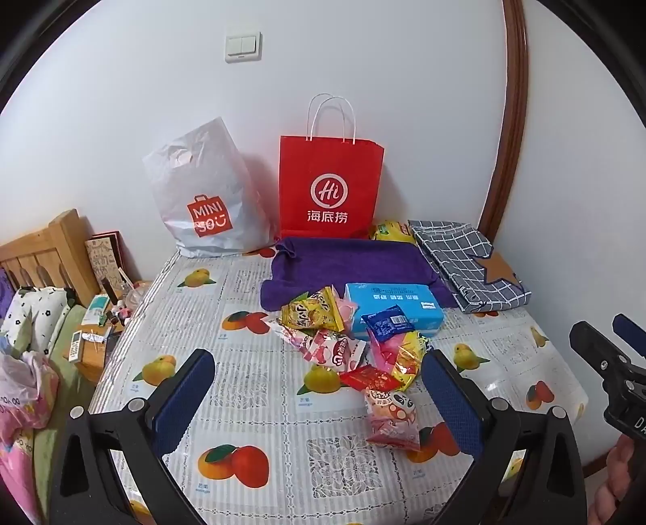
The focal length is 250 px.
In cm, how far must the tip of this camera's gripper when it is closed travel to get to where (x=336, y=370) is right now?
21.5

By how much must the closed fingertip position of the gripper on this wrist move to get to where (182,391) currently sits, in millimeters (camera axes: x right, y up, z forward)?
(-49, -5, -57)

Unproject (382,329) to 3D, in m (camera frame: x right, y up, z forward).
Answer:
(0.087, -0.066, 0.326)

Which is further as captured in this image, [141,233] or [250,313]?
[141,233]

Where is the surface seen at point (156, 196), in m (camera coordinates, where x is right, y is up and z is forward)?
(-0.374, 0.194, 0.458)

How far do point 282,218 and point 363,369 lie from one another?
15.86 inches

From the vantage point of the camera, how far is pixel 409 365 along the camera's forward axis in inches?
12.01

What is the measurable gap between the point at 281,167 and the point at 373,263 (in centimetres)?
30.8

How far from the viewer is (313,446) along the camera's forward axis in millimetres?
242

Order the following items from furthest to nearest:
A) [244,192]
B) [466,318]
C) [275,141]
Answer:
[275,141] > [244,192] > [466,318]

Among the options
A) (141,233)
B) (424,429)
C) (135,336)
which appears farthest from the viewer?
(141,233)

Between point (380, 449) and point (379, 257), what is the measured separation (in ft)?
1.48

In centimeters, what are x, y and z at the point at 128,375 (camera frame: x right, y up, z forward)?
(-28.7, -14.3, 27.2)

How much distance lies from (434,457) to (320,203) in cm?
54.1

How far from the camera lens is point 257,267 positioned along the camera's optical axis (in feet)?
1.77

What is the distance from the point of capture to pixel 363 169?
1.667 ft

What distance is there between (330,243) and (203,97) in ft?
1.67

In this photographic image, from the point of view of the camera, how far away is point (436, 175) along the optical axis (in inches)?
25.05

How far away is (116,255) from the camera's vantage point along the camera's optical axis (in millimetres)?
634

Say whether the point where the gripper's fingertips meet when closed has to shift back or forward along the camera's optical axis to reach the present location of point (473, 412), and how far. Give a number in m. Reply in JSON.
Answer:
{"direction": "back", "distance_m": 0.069}

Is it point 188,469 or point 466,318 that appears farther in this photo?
point 466,318

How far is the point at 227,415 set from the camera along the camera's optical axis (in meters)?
0.26

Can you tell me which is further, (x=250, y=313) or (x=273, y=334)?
(x=250, y=313)

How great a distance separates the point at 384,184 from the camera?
2.129 feet

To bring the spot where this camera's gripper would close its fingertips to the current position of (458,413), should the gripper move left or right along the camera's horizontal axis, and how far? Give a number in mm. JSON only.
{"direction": "right", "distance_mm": 51}

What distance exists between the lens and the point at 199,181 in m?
0.44

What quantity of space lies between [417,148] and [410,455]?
0.70 metres
